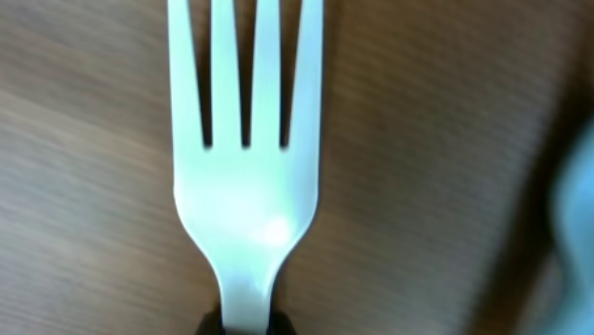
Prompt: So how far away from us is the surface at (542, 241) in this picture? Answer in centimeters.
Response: About 9.5cm from the camera.

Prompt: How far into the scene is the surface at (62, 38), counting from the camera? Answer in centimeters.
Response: Maybe 7.1cm.

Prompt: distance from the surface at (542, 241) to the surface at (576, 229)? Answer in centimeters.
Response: roughly 1.0cm

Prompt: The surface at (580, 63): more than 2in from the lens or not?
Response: Yes.

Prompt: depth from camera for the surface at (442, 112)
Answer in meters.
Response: Its depth is about 0.083m.

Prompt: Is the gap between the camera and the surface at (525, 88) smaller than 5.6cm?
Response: No.

